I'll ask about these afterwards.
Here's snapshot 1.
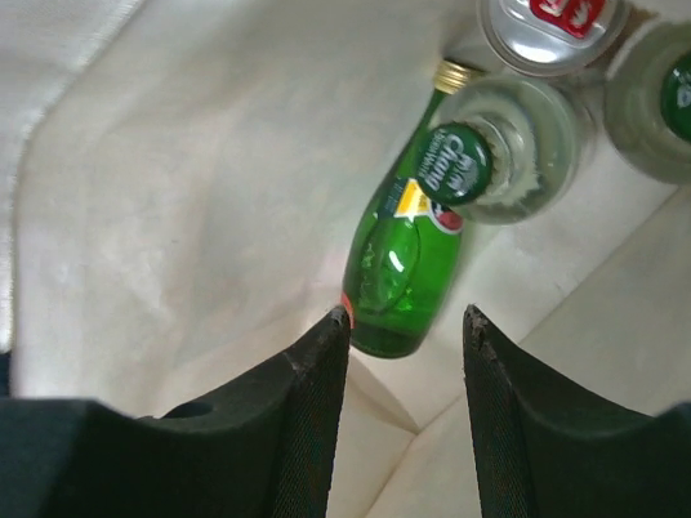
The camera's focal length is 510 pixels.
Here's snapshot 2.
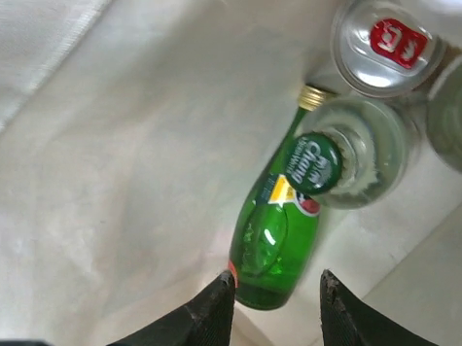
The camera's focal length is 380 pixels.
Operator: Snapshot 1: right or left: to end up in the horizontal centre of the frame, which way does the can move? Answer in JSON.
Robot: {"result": "left"}
